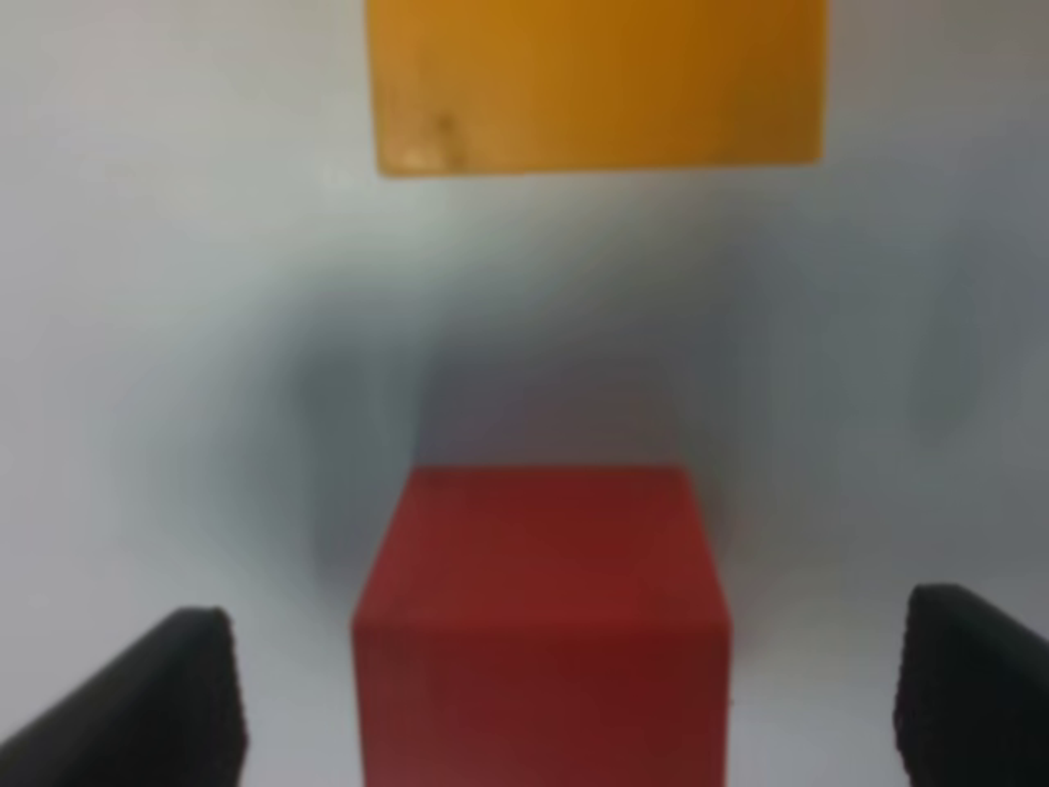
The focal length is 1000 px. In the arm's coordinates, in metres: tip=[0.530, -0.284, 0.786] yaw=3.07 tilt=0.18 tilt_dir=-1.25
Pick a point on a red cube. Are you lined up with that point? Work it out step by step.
Red cube: pixel (541, 623)
Where the gripper would land: (548, 643)
Error right in the picture ~ -0.001 m
Error up in the picture ~ 0.013 m
Picture right, in the arm's axes = (cos(yaw), sin(yaw)) = (cos(3.07), sin(3.07)) = (-0.997, 0.072)
Picture up, in the arm's axes = (-sin(yaw), cos(yaw)) = (-0.072, -0.997)
Move = error right * picture right + error up * picture up = -0.001 * (-0.997, 0.072) + 0.013 * (-0.072, -0.997) = (0.000, -0.013) m
Goal = tip + move = (0.530, -0.284) + (0.000, -0.013) = (0.530, -0.297) m
Distance to move = sqrt(0.000**2 + (-0.013)**2) = 0.013 m
Lined up (within 0.02 m)? 0.013 < 0.02, so yes
